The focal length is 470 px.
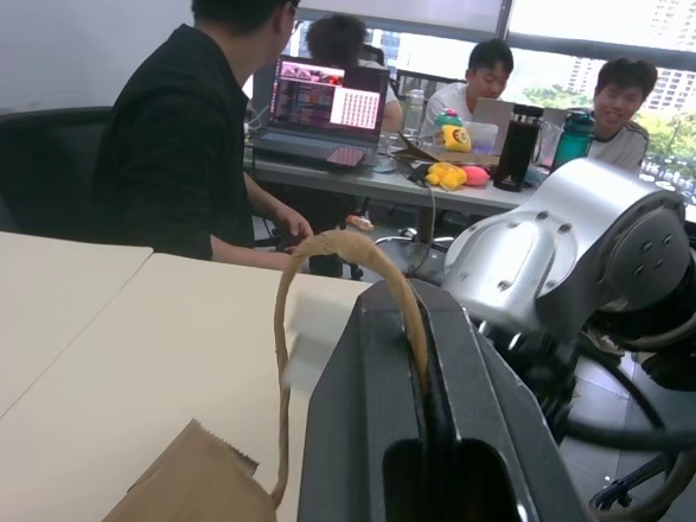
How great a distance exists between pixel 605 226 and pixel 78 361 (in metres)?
0.410

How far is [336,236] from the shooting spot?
0.290 feet

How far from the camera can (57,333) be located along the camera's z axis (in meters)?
0.431

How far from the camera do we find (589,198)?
0.744 ft

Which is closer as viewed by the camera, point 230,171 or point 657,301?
point 657,301

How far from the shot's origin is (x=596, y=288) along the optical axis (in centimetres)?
22.2

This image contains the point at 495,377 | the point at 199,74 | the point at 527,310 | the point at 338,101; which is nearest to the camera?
the point at 495,377

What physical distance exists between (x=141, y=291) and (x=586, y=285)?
1.511 feet

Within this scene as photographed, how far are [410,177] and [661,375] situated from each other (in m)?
0.840

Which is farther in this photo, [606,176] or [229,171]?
[229,171]

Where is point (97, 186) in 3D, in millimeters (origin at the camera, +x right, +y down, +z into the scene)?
(-429, -127, 791)

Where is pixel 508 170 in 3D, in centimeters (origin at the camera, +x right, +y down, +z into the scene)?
(36.9, -21.1, 108.4)

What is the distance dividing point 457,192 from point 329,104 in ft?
1.399

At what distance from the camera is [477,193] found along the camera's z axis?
3.451 ft

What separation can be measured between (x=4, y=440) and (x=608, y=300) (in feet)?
1.277

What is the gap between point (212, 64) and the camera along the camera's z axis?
799 mm

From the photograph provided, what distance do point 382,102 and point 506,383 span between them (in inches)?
48.40

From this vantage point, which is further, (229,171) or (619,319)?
(229,171)

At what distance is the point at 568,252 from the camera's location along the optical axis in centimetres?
21.4

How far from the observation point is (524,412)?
0.205ft

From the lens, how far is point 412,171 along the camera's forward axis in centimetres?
110.1

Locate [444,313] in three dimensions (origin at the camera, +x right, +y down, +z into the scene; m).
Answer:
(0.015, 0.008, 0.075)

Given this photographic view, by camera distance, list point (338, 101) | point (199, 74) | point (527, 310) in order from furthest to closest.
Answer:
point (338, 101) → point (199, 74) → point (527, 310)
